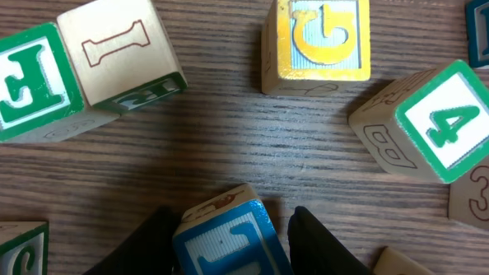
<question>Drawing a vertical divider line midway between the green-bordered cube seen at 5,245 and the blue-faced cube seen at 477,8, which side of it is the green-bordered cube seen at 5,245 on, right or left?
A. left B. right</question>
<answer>A</answer>
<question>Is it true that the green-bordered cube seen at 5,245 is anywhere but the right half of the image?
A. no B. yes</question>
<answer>B</answer>
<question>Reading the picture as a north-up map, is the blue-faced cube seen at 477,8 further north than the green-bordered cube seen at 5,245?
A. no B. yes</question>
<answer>B</answer>
